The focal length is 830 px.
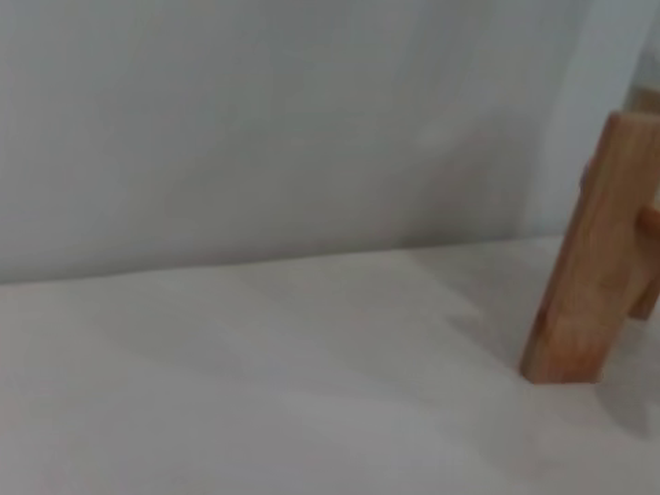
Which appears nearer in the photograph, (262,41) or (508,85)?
(262,41)

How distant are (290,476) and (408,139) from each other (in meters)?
0.28

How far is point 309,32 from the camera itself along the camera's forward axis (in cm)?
45.9

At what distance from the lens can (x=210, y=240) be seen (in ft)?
1.59

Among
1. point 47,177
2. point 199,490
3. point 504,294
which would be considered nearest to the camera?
point 199,490

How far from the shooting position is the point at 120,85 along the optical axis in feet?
1.35

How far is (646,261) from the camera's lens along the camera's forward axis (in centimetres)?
42.0

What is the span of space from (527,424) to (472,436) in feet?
0.12

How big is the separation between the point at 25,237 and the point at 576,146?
1.336 feet

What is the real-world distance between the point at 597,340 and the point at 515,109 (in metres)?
0.20

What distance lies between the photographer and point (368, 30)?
48.1 centimetres

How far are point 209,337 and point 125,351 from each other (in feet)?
0.14

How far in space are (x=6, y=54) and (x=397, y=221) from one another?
27.9 centimetres

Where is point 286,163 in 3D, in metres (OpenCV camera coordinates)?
(-0.026, -0.049, 0.491)

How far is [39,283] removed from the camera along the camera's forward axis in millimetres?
418

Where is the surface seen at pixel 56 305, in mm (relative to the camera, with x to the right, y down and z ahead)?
(-132, 28, 401)

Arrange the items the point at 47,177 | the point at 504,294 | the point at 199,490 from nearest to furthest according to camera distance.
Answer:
the point at 199,490 → the point at 47,177 → the point at 504,294

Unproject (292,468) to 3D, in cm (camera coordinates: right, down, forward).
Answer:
(-1.5, 8.7, 32.6)

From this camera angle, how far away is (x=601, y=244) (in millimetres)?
407

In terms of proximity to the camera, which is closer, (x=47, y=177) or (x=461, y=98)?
(x=47, y=177)

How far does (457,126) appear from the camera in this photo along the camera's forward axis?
55.7 centimetres

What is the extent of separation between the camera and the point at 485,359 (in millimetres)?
445

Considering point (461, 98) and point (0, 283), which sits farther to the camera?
point (461, 98)
